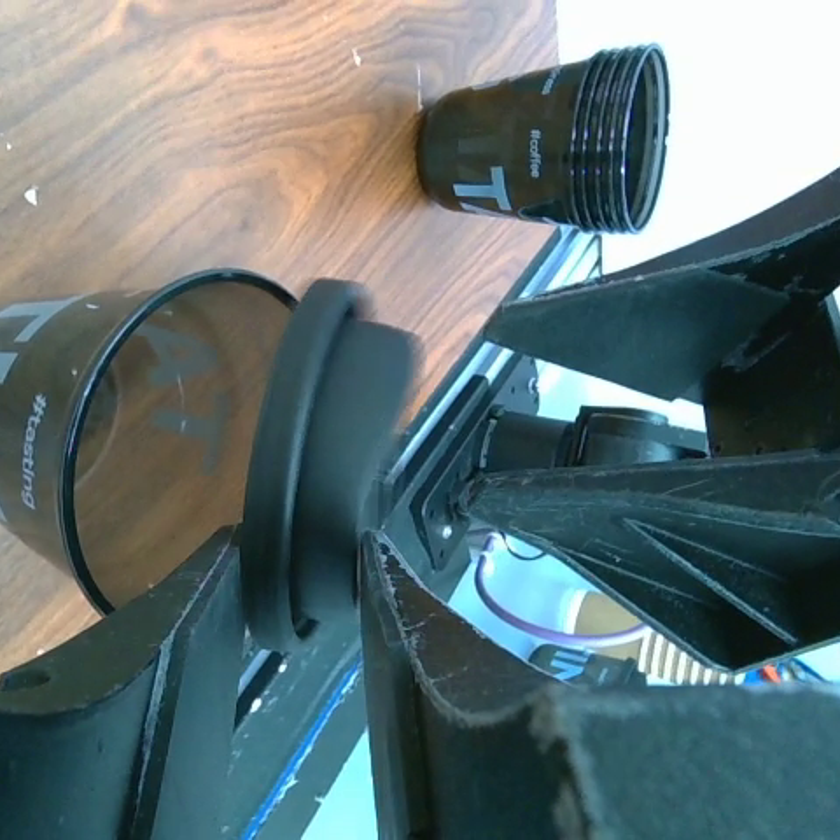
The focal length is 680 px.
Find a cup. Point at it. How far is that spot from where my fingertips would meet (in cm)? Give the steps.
Where the fingertips would meet: pixel (302, 538), depth ≈ 14.8 cm
Cup: pixel (109, 427), depth ≈ 22.6 cm
Forward = object depth - fingertip depth = 22.6 - 14.8 = 7.8 cm
Right of the fingertips ≈ -6.9 cm
Down from the fingertips ≈ -2.4 cm
Distance = √(forward² + right² + down²) = √(7.8² + (-6.9)² + (-2.4)²) = 10.7 cm
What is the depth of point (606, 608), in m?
0.803
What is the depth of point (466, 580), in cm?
53.8
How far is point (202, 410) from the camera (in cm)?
21.0
